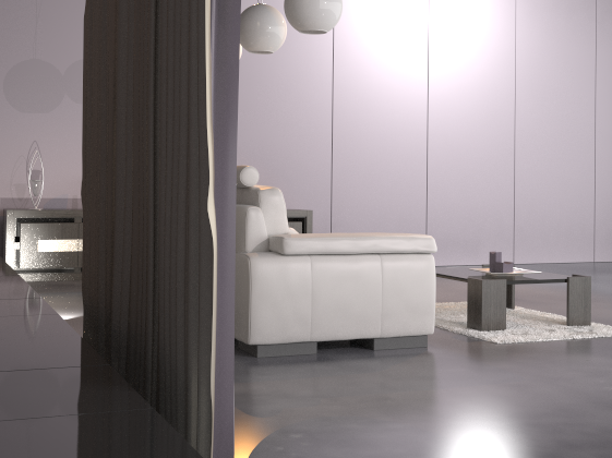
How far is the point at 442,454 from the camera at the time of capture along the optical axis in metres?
2.77

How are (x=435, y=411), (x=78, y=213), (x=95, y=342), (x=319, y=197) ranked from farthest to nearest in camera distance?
(x=319, y=197) → (x=78, y=213) → (x=95, y=342) → (x=435, y=411)

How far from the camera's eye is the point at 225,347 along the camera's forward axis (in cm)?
265

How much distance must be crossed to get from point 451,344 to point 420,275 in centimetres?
41

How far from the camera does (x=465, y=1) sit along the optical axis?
369 inches

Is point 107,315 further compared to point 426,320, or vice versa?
point 426,320

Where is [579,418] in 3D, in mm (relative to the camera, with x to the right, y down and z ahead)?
(908, 626, 3200)

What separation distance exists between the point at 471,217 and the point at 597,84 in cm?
206

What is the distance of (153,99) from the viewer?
275 cm

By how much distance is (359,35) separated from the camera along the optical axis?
898cm

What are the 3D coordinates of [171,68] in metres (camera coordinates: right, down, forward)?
(-0.34, -0.42, 2.49)

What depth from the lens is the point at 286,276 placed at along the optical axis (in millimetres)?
4306

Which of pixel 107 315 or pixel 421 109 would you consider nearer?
pixel 107 315

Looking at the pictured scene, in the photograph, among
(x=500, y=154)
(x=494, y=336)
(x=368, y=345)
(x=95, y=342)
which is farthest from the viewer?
(x=500, y=154)

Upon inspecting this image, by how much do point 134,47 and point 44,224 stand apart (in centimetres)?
491

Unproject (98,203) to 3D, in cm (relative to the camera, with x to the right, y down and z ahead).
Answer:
(-75, -10, 356)

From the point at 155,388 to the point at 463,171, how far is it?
700cm

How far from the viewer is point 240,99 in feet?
28.2

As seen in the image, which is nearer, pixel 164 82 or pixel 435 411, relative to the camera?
pixel 164 82

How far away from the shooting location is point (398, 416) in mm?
3232

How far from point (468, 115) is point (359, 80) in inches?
47.9

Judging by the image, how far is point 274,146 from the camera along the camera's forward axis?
8.72 m

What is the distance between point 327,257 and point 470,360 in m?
0.78
